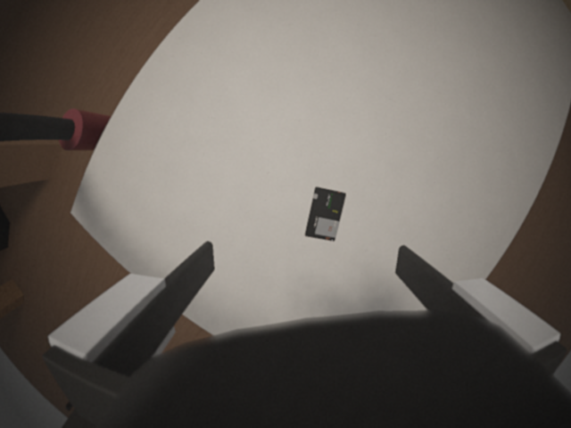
Point (517, 262) sits one thousand seventy-one millimetres from the camera.
Straight-line distance, point (517, 262) to the card at (325, 214): one thousand six hundred one millimetres.
The distance from point (223, 196) to point (92, 190) is two hundred ninety-eight millimetres.
